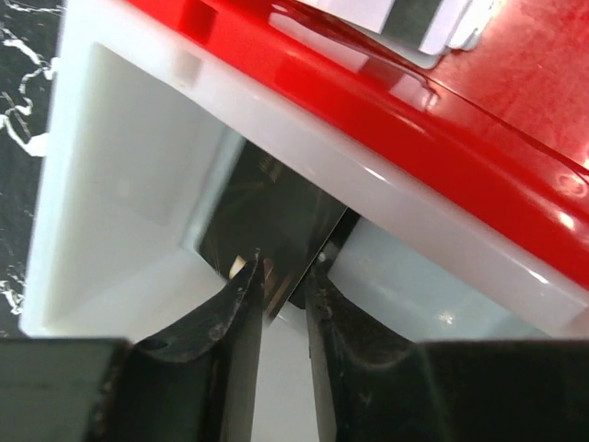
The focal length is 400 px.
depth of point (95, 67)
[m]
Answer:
0.091 m from the camera.
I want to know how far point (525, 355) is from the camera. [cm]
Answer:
It's roughly 3.3 cm from the lens.
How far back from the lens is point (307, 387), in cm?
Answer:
Estimated at 16.8 cm.
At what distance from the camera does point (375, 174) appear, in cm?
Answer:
7.3 cm.
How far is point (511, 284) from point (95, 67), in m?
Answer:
About 0.099 m, straight-line.
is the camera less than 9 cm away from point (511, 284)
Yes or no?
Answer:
yes
